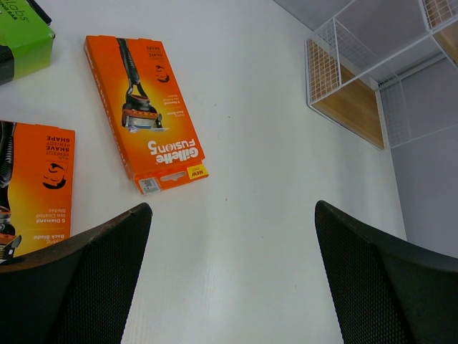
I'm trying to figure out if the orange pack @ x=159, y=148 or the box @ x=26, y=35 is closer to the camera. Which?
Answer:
The box is nearer.
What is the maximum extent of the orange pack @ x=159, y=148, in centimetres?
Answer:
close to 19.6 centimetres
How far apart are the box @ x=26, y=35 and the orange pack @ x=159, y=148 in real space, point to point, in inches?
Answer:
6.5 inches or so.
